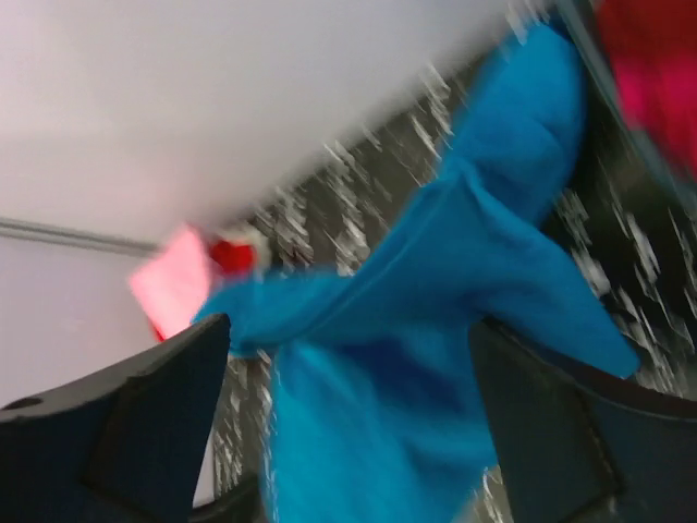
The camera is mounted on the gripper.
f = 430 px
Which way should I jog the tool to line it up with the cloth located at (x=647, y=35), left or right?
Right

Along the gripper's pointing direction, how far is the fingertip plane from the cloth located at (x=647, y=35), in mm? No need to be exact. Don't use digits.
Three hundred thirty-four millimetres

